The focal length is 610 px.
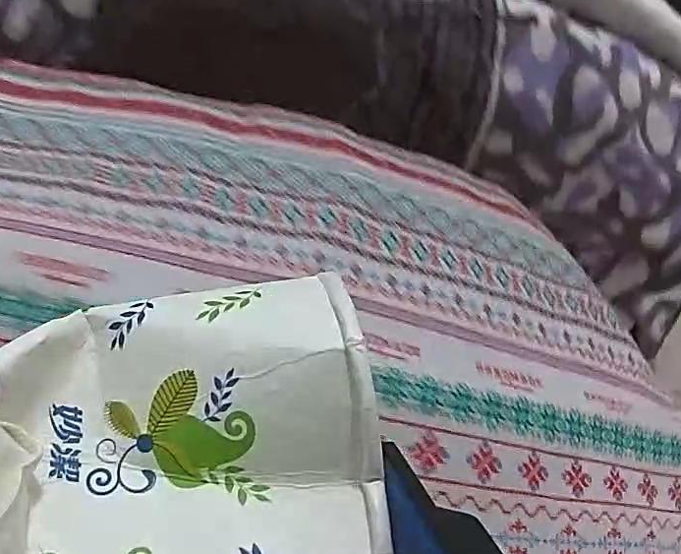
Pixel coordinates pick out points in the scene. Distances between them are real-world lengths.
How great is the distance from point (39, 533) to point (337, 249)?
0.728 feet

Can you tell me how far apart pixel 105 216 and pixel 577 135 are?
0.33m

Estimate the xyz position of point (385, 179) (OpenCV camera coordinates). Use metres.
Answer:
(0.028, -0.057, 0.356)

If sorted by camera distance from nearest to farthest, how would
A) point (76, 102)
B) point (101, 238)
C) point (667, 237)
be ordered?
1. point (101, 238)
2. point (76, 102)
3. point (667, 237)

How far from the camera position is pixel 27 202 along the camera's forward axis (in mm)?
259

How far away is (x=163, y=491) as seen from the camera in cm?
10.9

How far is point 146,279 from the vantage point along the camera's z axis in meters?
0.25

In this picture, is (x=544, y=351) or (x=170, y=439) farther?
(x=544, y=351)

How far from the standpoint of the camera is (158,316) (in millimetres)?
121

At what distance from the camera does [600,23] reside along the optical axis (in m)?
0.44

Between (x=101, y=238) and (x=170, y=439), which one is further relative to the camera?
(x=101, y=238)

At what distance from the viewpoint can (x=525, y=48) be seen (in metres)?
0.40

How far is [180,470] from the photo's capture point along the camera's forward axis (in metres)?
0.11

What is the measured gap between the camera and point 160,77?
0.36 metres

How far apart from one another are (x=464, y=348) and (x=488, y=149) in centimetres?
18.1

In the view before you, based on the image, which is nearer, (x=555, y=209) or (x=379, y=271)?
(x=379, y=271)

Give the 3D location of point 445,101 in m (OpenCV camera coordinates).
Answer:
(0.075, -0.116, 0.394)

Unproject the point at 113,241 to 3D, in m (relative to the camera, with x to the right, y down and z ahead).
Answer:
(-0.102, -0.017, 0.259)

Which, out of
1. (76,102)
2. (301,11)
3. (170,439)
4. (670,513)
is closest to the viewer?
(170,439)

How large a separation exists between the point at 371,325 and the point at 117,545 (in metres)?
0.19

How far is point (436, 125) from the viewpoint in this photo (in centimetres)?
40.0

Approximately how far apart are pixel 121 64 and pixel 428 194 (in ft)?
0.68

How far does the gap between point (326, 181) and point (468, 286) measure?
96mm
